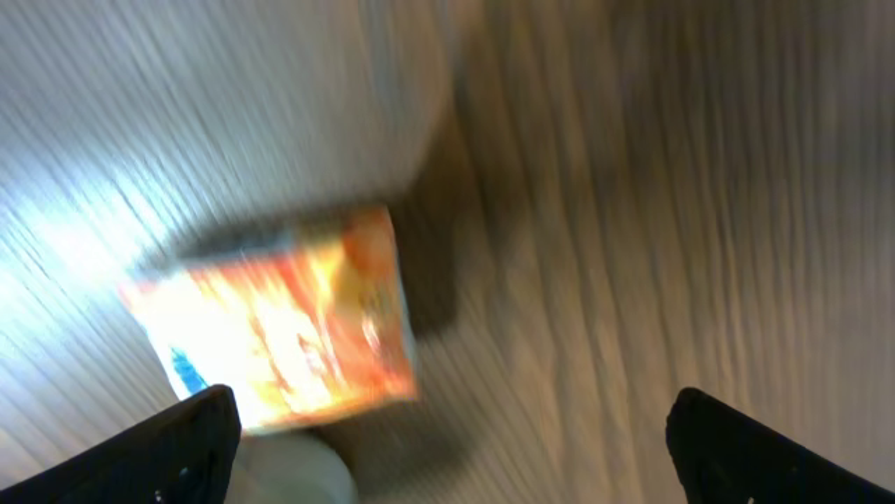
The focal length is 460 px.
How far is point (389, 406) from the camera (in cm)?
17.3
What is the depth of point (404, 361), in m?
0.14
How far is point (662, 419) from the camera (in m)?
0.19
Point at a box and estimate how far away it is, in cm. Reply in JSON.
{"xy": [280, 336], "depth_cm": 12.6}
